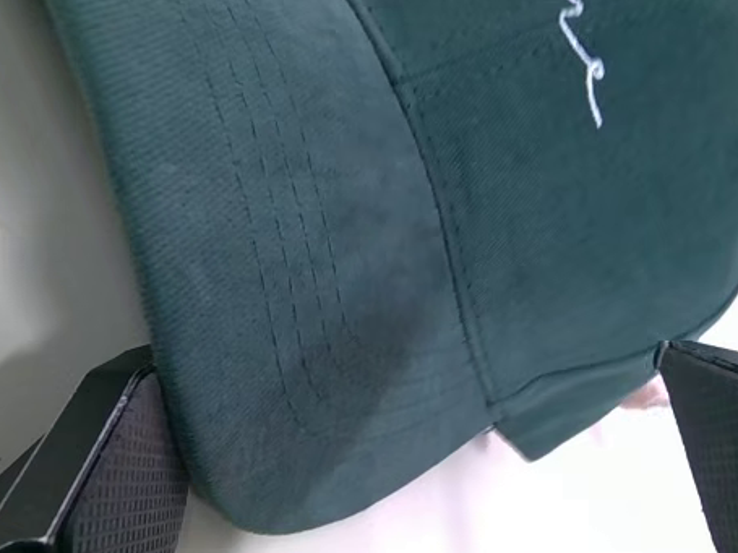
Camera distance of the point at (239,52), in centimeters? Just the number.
9.5
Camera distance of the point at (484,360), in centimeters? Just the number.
14.4
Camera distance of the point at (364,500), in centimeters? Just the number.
12.3
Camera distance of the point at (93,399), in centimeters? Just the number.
7.0
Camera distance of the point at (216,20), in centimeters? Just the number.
9.5
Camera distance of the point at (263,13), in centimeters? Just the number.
10.3
